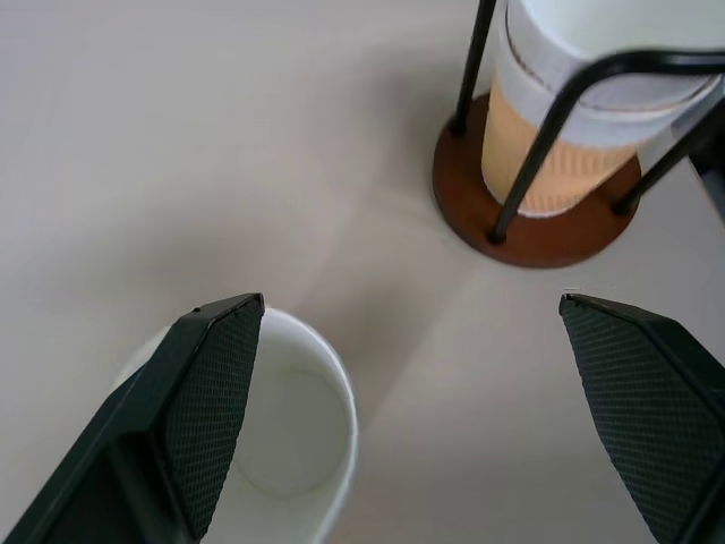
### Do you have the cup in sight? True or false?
true

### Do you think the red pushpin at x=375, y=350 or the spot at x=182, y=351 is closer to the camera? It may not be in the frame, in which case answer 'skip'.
skip

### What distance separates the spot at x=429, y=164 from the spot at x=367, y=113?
4.6 centimeters

